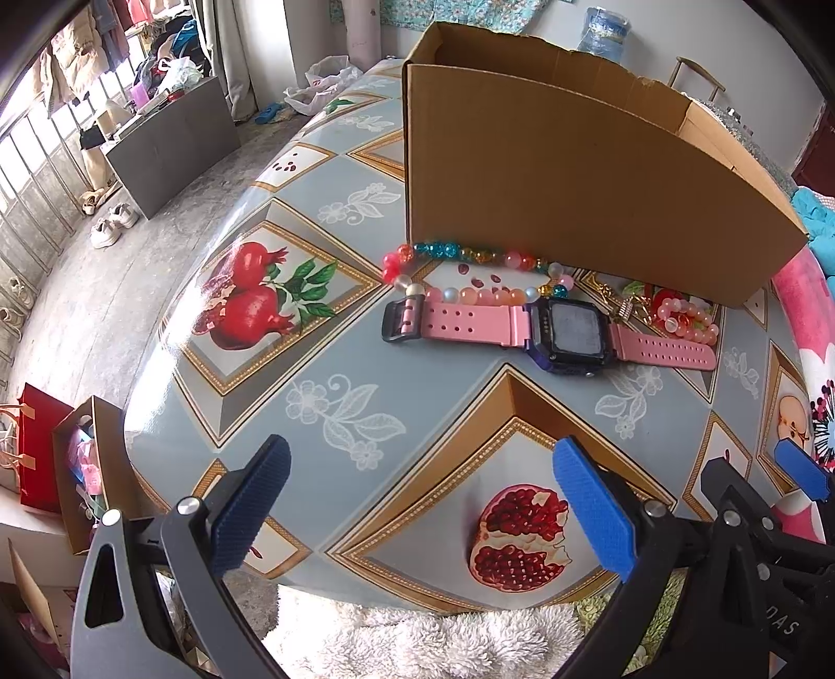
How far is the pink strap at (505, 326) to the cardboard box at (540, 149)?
0.091 meters
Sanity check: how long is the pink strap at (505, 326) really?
0.056 meters
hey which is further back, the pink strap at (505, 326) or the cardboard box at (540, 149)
The pink strap
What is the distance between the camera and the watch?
0.150 meters
